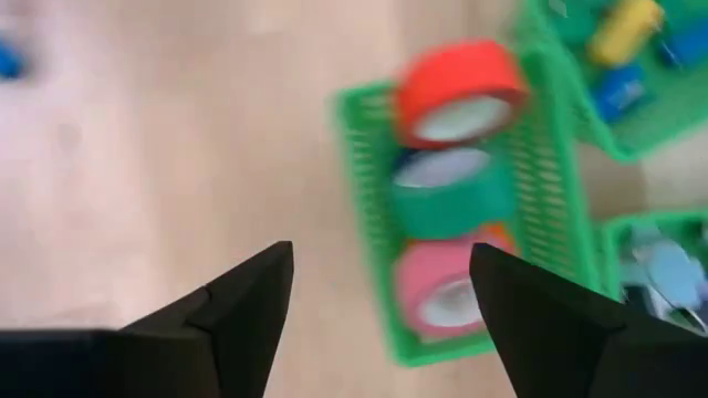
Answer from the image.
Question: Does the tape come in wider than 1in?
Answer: Yes

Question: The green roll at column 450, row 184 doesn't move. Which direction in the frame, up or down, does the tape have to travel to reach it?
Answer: Down

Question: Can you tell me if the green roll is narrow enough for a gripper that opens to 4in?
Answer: Yes

